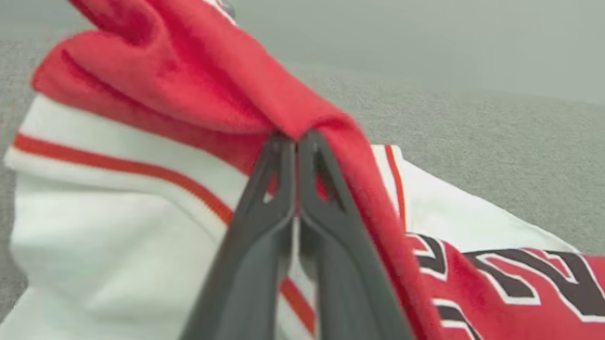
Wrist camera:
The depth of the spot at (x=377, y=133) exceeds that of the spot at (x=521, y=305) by 100 millimetres.
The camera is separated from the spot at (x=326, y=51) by 649 millimetres.
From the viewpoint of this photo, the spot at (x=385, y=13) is 619 millimetres away.
